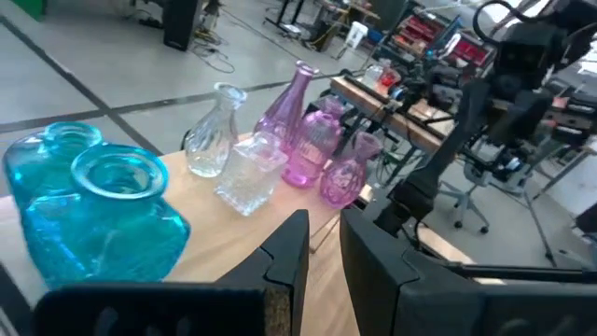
Suppose the gripper picks items starting from the bottom of the frame and working up. Which of the ribbed pink vase near (345, 176) or the big teal vase near (106, 232) does it pick second?
A. the big teal vase
B. the ribbed pink vase
-> B
By the rule that equal-sized things look smaller with distance, which of two equal-sized objects at these positions would seem smallest, the big teal vase near (106, 232) or the tall pink vase near (318, 135)?
A. the big teal vase
B. the tall pink vase
-> B
Suppose the big teal vase near (106, 232) is moved to where the ribbed pink vase near (345, 176) now sits. Which way does it go in the image, right or left?
A. right
B. left
-> A
Does a band rising from the image's bottom edge touch the tall pink vase near (318, 135) before it touches the big teal vase near (106, 232)?
A. yes
B. no
-> B
If the arm picks up objects in order from the left of the image to the right, which does it grab first, the big teal vase near (106, 232) or the tall pink vase near (318, 135)?
A. the tall pink vase
B. the big teal vase
-> B
If a tag for the gripper must sit beside it facing away from the ribbed pink vase near (345, 176), should it go on the gripper's right or left side?
A. right
B. left
-> B
